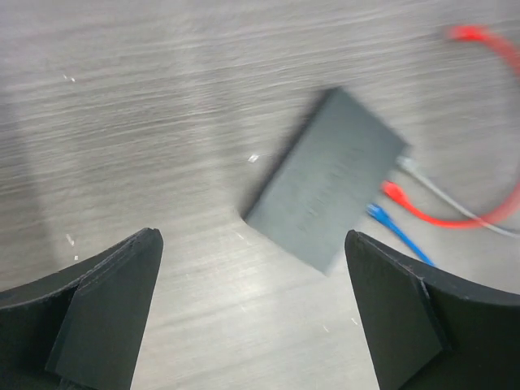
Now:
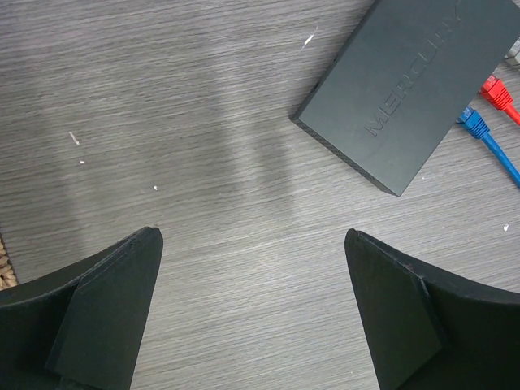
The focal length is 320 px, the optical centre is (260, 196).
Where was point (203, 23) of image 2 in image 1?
[172, 150]
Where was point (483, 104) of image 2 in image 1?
[383, 199]
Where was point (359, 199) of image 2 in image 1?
[296, 273]
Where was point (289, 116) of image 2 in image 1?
[240, 216]
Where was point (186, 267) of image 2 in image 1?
[160, 334]
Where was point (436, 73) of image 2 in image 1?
[345, 185]
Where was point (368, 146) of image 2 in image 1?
[298, 239]
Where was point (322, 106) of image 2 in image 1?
[262, 213]
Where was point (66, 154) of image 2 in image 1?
[63, 252]
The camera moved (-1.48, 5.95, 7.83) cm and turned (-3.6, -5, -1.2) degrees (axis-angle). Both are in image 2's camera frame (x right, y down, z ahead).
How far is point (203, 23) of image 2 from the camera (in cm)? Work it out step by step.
Same point in image 1: (172, 150)
Lens distortion: small
Without the rotation = (172, 150) rotated by (3.6, 5, 1.2) degrees = (202, 129)
Parallax in y = 129 - 23 = 106 px
Pixels from centre = 129 - 196 = -67 px
Depth = (focal length × move down - pixels from centre × move ahead) / parallax = (320 × 5.95 - (-67) × 7.83) / 106 = (1904 - (-524.61)) / 106 = 2428.61 / 106 = 22.9 cm
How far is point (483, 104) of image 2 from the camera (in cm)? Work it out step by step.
Same point in image 1: (383, 199)
Lens distortion: small
Without the rotation = (383, 199) rotated by (3.6, 5, 1.2) degrees = (417, 182)
Parallax in y = 182 - 104 = 78 px
Pixels from centre = 182 - 196 = -14 px
Depth = (focal length × move down - pixels from centre × move ahead) / parallax = (320 × 5.95 - (-14) × 7.83) / 78 = (1904 - (-109.62)) / 78 = 2013.62 / 78 = 25.8 cm
